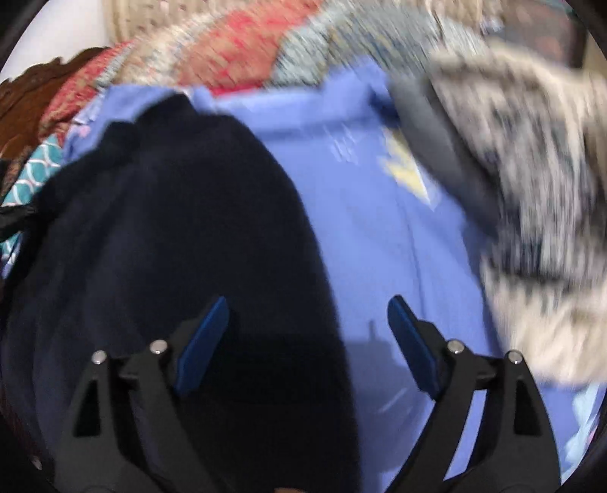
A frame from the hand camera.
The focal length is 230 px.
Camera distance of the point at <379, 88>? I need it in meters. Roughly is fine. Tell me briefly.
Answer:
Close to 0.30 m.
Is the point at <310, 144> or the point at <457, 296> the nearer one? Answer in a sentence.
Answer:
It looks like the point at <457, 296> is nearer.
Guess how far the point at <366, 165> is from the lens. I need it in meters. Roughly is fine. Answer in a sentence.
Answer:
The camera is 0.27 m from the point at <366, 165>.
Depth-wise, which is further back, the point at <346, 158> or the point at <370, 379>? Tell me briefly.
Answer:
The point at <346, 158>, by depth.
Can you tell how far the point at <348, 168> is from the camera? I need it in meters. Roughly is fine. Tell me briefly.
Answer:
Estimated at 0.27 m.
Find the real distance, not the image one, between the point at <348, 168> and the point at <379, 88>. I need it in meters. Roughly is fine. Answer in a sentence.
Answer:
It's about 0.17 m.
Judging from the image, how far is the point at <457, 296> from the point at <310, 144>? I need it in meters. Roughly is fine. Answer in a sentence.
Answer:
That's roughly 0.26 m.
